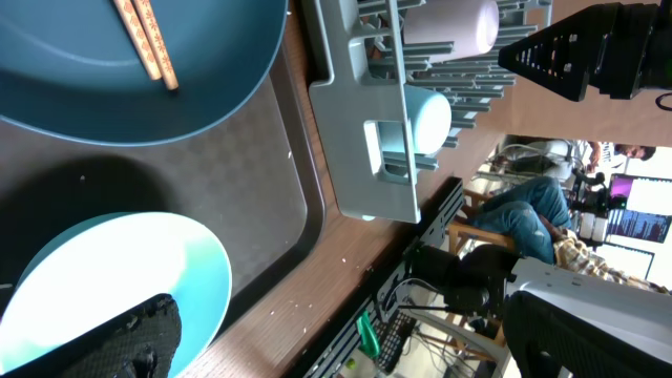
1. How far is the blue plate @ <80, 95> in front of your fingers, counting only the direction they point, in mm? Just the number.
119
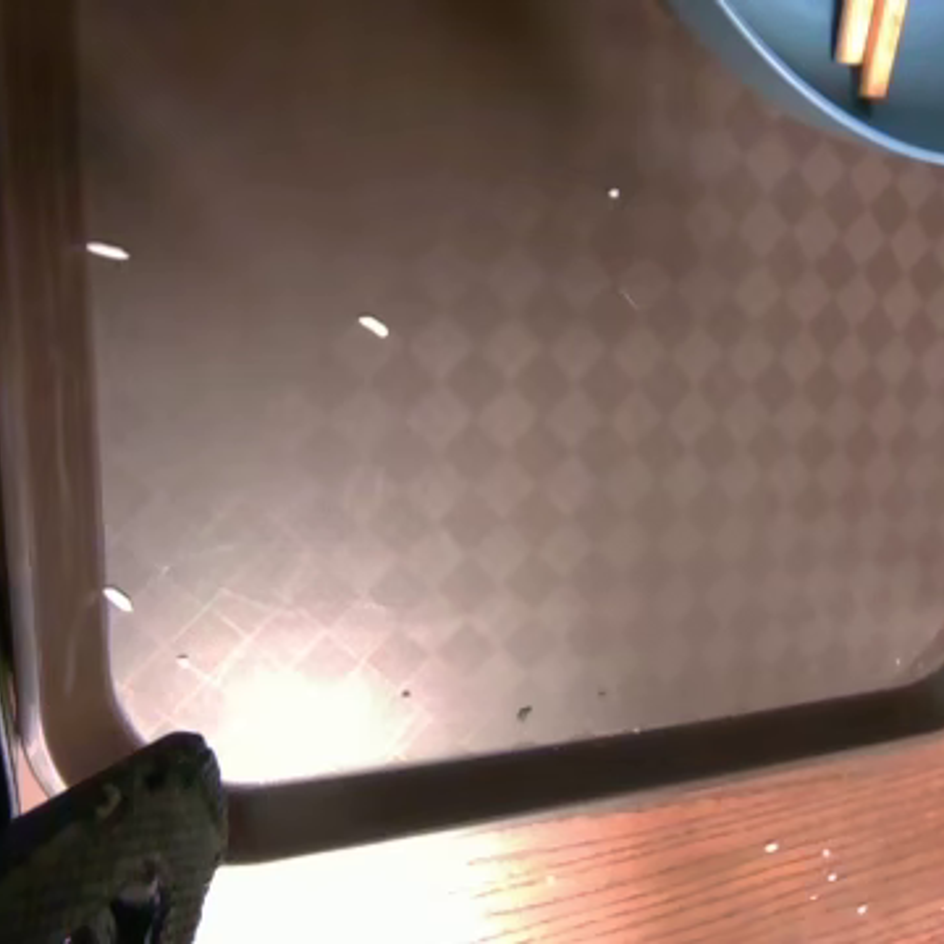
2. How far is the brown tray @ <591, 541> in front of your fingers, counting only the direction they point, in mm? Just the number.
130
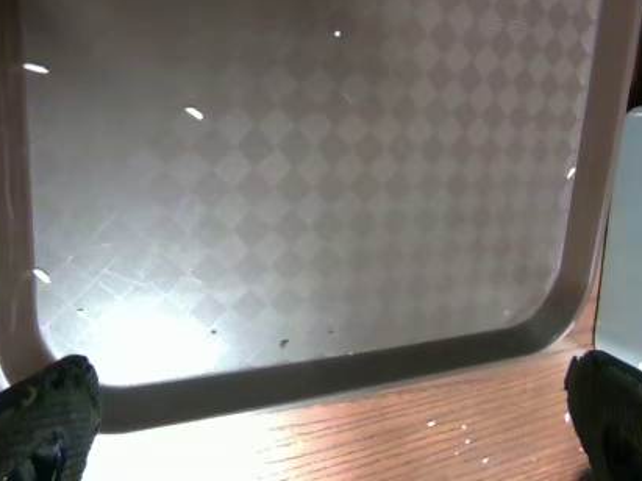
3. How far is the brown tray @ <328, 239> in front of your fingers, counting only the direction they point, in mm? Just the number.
131
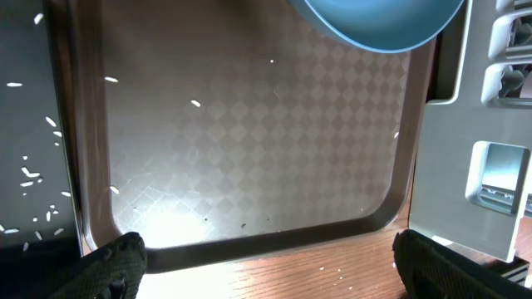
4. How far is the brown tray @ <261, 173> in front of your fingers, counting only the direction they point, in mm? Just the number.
128
